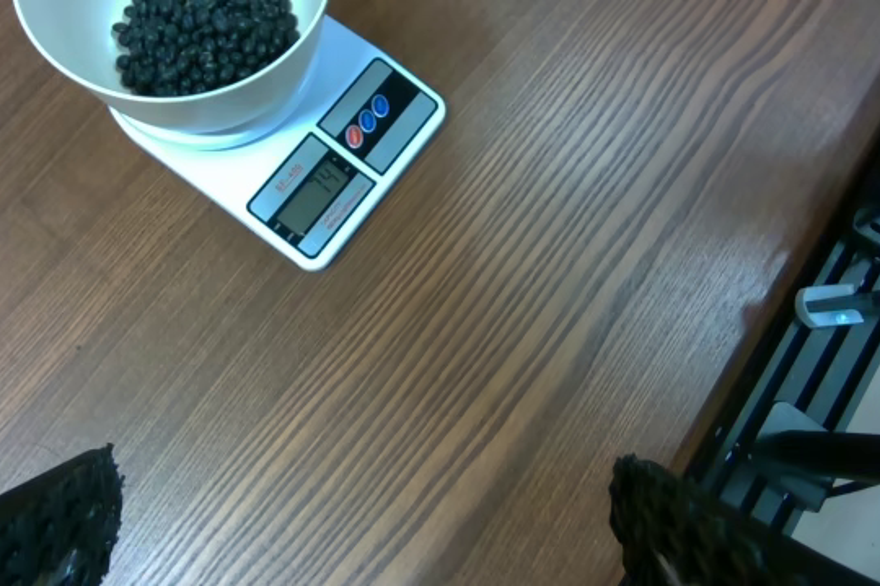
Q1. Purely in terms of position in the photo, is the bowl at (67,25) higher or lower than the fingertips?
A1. Higher

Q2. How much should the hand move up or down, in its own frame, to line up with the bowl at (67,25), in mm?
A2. 79mm up

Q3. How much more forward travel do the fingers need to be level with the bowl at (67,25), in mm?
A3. About 263mm

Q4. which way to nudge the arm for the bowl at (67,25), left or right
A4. Left

